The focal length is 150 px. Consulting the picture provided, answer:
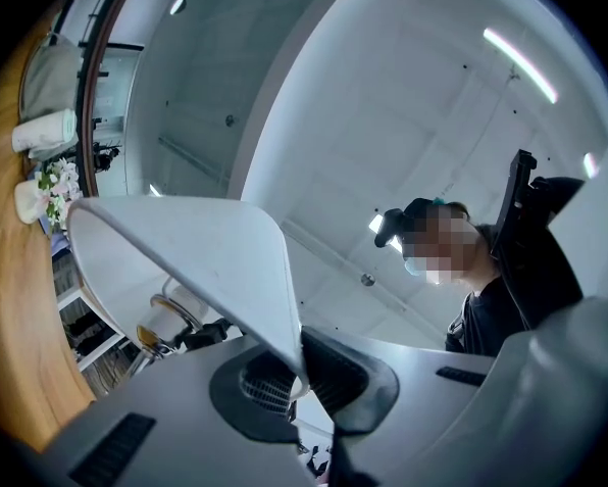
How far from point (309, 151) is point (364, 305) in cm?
288.7

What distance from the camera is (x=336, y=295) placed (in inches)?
114.79

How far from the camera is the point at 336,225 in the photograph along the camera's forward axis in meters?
2.52

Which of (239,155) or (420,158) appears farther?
(420,158)

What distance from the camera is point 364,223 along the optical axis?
2327 mm

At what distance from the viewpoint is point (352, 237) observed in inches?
97.45

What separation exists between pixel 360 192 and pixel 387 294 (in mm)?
1827

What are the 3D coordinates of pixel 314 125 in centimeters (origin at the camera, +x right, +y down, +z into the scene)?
(14.2, -160.0, 180.0)

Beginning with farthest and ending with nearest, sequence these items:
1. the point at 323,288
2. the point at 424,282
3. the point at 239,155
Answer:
the point at 323,288, the point at 424,282, the point at 239,155

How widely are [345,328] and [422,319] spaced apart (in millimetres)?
1648

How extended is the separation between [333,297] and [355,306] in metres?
0.49

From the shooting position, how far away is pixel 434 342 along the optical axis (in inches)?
92.67

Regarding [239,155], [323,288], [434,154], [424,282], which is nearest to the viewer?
[239,155]

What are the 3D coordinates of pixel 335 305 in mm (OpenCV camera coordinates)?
(647, 1292, 3014)

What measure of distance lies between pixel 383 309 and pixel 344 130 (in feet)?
10.33

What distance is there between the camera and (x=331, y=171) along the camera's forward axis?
7.385ft

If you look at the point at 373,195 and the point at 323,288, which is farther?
the point at 323,288

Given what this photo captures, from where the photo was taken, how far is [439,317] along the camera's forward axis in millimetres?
2212

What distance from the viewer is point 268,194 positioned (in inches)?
77.49

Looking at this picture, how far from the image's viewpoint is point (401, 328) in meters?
2.57

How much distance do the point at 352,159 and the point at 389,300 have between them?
97.33 inches

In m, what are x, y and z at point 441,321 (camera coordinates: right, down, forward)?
(2.710, 1.499, 2.217)

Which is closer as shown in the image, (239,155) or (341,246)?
(239,155)
